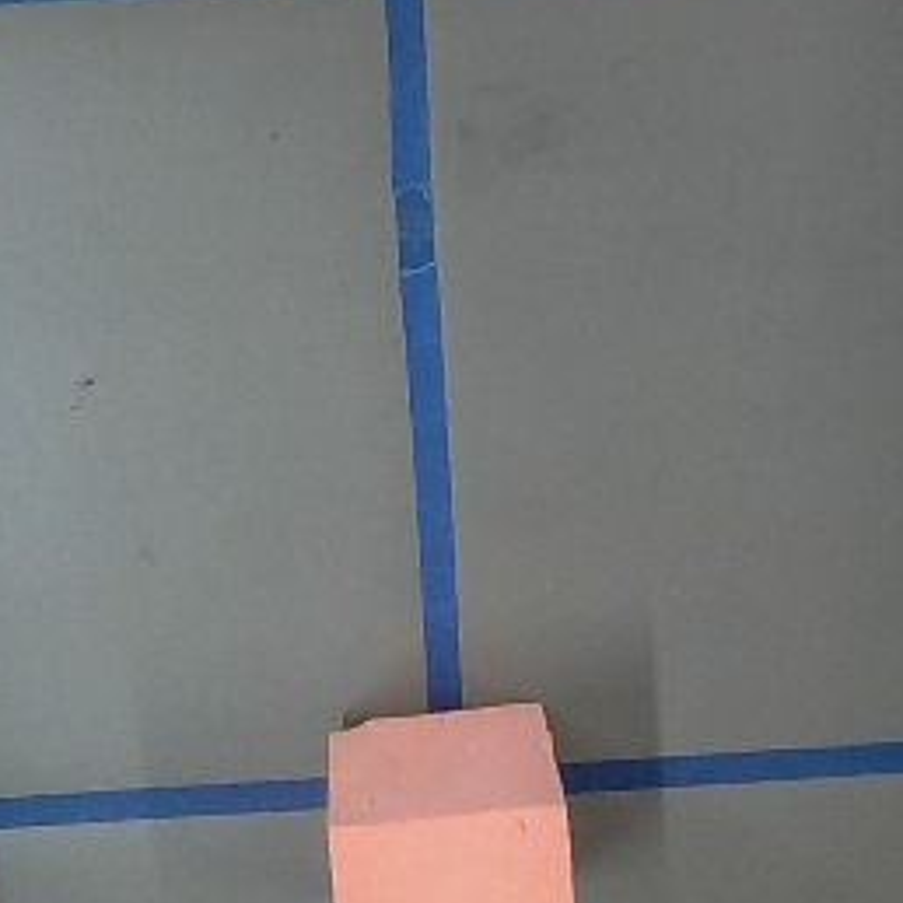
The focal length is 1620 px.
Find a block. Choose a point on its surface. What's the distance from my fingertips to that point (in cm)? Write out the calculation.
Where the fingertips would meet: at (480, 884), depth ≈ 16.0 cm
Block: at (446, 810), depth ≈ 41.5 cm
Ahead = object depth - fingertip depth = 41.5 - 16.0 = 25.5 cm
Right of the fingertips ≈ 0.8 cm
Down from the fingertips ≈ 7.7 cm
Total distance = sqrt(ahead^2 + right^2 + down^2) = sqrt(25.5^2 + 0.8^2 + 7.7^2) = 26.6 cm
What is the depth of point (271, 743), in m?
0.473
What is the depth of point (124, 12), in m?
0.426
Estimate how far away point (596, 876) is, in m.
0.482
